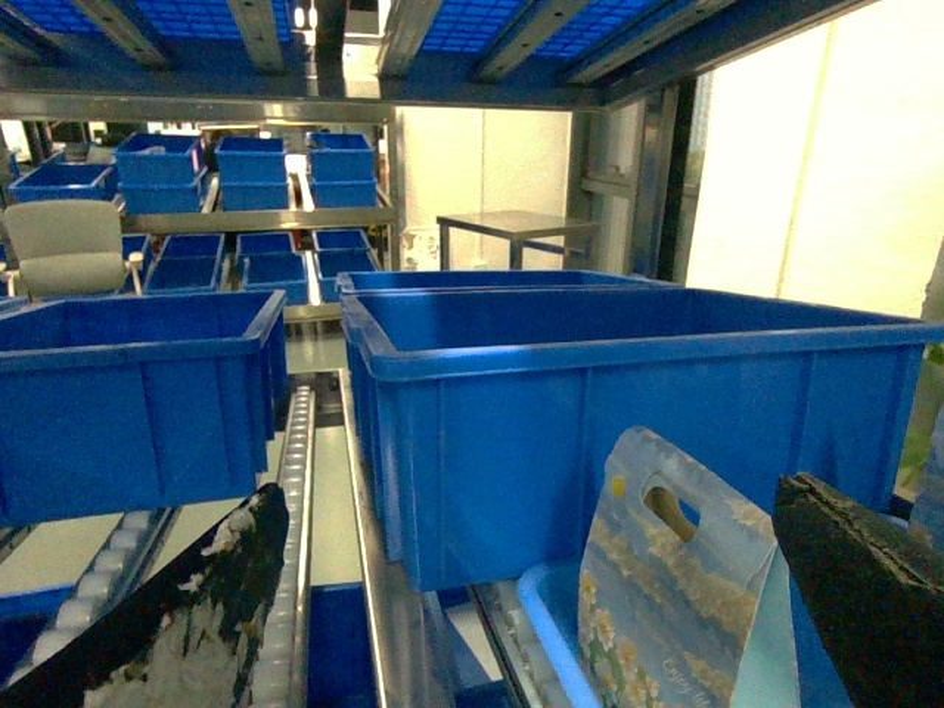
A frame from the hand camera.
Depth aside, aligning with the floral bag located at (686, 623) needs a move of 3.1 in right and 6.3 in down.
The approach depth from the fingertips to the floral bag located at (686, 623) is about 3.5 in.
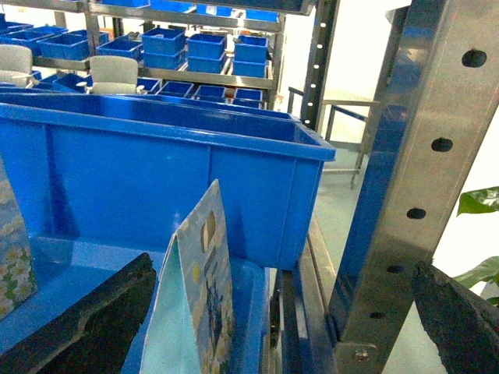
Depth aside, aligning with the flower gift bag located at (191, 326) needs a move of 1.9 in left and 3.5 in down.
The approach depth from the fingertips to the flower gift bag located at (191, 326) is about 1.6 in.
